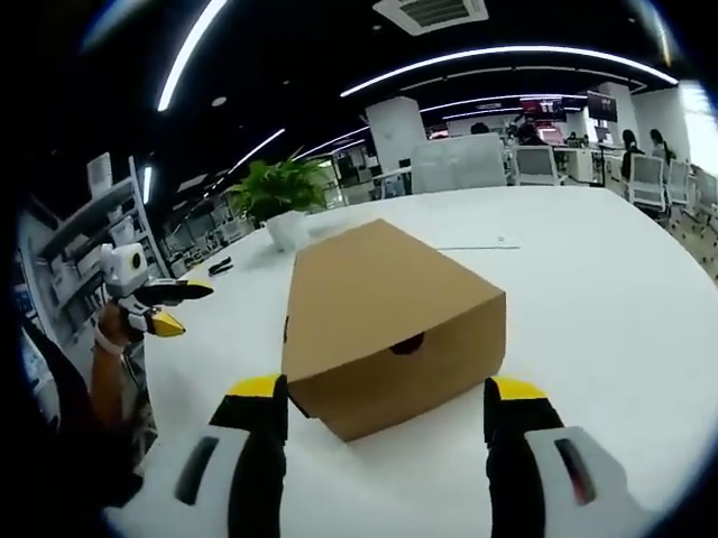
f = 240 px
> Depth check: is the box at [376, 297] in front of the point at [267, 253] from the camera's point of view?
yes
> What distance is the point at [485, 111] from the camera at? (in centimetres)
451.2 cm
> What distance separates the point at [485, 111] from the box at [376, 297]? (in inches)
259.7 in
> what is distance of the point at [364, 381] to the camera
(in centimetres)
14.0 cm
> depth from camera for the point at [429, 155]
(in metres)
1.043 m
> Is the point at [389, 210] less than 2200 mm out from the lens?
yes
